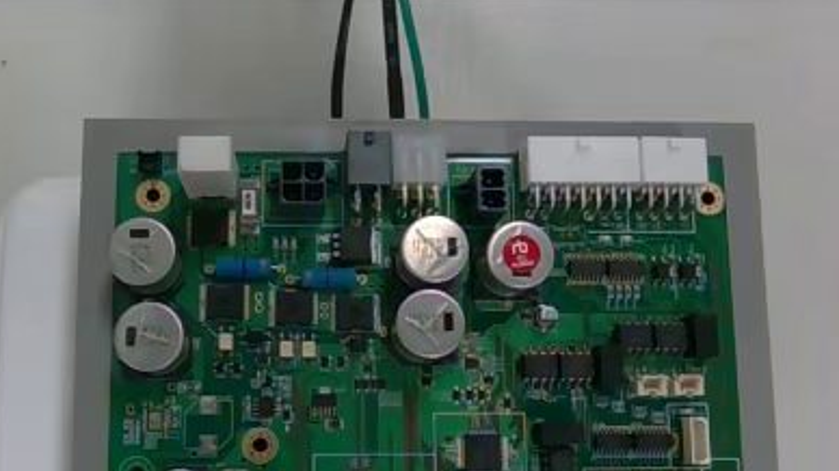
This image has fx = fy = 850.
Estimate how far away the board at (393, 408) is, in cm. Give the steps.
Actual span ≈ 17.0 cm
Endpoints: (112, 410), (739, 406)
Span in pixels = √((739 - 112)² + (410 - 406)²) = 627 px
Depth = focal length × actual span / span in pixels = 850 × 17.0 / 627 = 23.0 cm
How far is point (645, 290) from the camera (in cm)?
23.4
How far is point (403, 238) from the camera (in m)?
0.219
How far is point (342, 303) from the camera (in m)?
0.232
